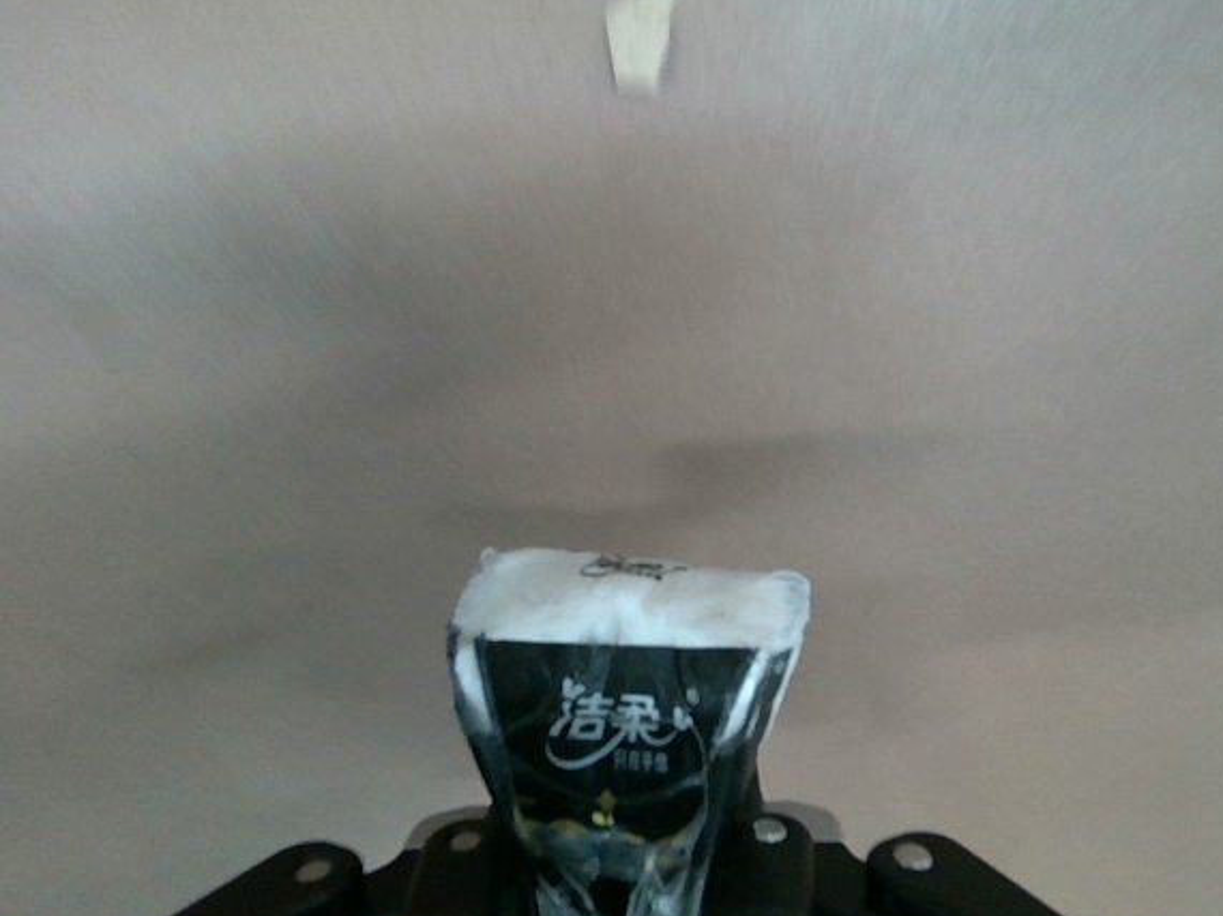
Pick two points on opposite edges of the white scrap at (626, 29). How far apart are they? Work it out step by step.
Actual size ≈ 1.1 cm
Endpoints: (603, 26), (669, 35)
Size in the image = √((669 - 603)² + (35 - 26)²) = 67 px
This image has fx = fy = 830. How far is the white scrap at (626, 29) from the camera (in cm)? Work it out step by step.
Depth = focal length × actual size / size in the image = 830 × 1.1 / 67 = 13.6 cm
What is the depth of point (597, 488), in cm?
17.7
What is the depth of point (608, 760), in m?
0.105
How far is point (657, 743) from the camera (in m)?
0.104
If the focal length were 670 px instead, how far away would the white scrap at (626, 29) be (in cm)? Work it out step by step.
Depth = focal length × actual size / size in the image = 670 × 1.1 / 67 = 11.0 cm
